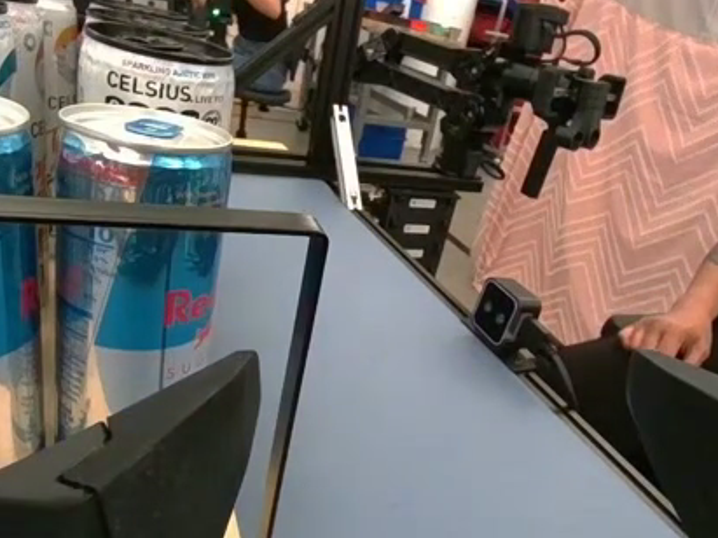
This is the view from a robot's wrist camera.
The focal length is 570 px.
When you look at this picture and think about how far things are from the camera, which would you say is nearer, point (619, 9) or point (346, 357)? Tell me briefly. It's point (346, 357).
Of point (170, 344) and point (311, 470), which lies nearer to the camera? Tell me briefly. That would be point (170, 344).
Where along the depth axis is point (711, 182), counting from the camera? Tell me briefly. Point (711, 182) sits about 162.1 centimeters away.
How far from the camera would you say point (647, 135) is? Tell me briefly. About 178.6 centimeters.
Estimate depth: point (486, 428). Tell me briefly. Looks like 35.2 centimeters.
How far is point (711, 182) away from point (346, 357)? Tell me briefly. Somewhere around 166.0 centimeters.
